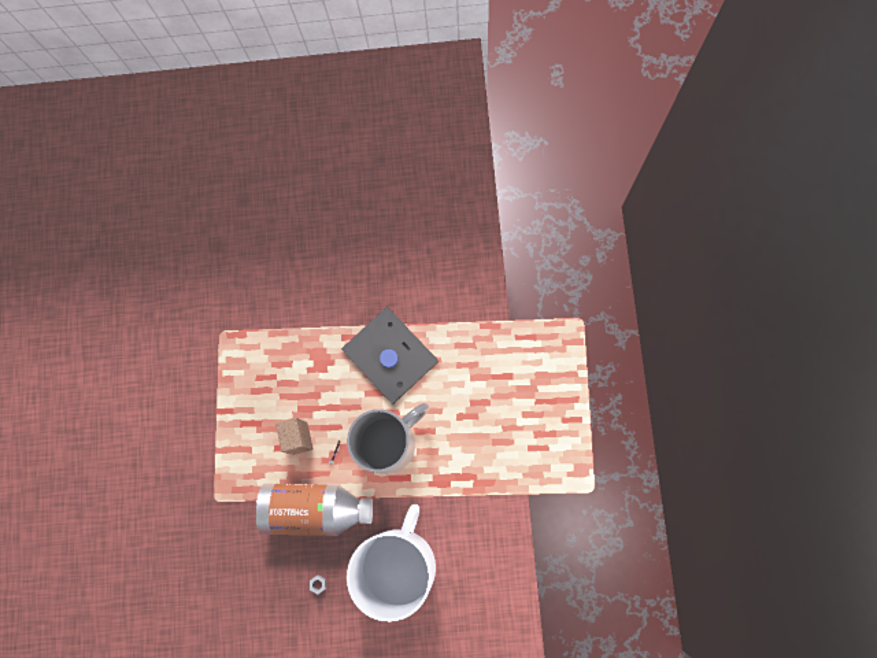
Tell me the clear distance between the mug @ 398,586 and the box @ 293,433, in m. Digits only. 0.14
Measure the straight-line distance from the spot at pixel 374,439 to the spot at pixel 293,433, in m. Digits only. 0.11
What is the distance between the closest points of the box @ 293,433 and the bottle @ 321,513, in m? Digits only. 0.04
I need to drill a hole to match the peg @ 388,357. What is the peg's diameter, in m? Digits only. 0.02
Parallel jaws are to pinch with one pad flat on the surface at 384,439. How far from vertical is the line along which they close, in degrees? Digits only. 0
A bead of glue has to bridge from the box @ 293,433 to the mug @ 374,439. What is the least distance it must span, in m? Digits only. 0.06
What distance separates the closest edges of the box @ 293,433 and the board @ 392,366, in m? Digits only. 0.10
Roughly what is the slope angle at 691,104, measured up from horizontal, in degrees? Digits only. 90
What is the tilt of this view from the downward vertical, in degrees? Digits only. 12
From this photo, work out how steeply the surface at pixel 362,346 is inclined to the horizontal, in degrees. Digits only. 0
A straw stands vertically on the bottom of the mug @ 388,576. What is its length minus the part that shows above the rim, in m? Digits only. 0.11
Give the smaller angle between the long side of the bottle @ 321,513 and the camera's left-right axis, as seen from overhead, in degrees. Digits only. 1
